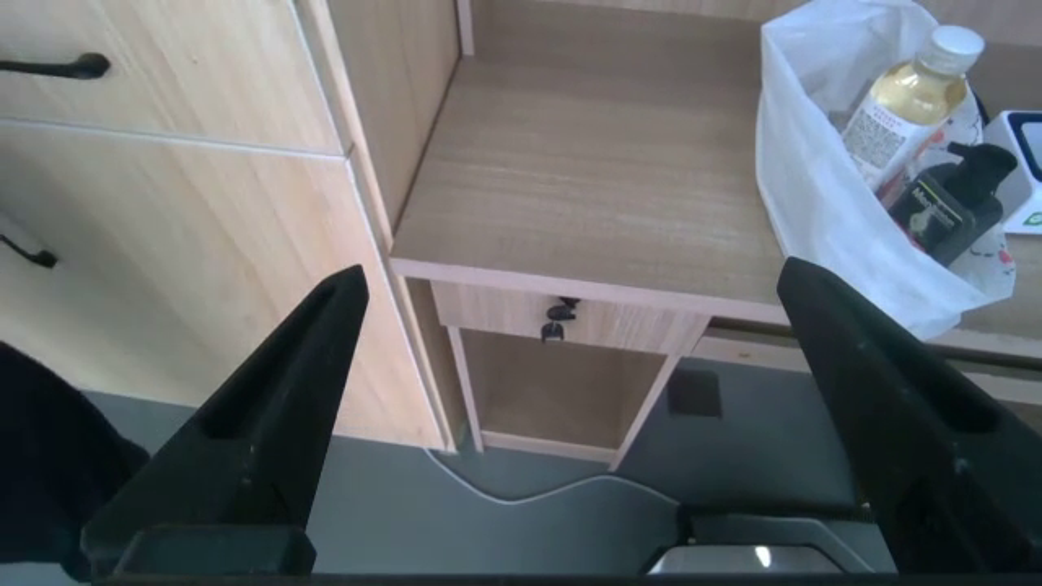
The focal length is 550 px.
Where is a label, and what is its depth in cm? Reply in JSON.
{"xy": [884, 139], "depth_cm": 45.1}
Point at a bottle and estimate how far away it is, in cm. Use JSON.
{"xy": [909, 103], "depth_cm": 42.6}
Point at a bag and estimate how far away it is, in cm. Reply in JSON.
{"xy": [837, 41], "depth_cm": 55.2}
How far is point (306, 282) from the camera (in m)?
0.575
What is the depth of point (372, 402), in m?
0.851
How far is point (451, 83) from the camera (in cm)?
63.3
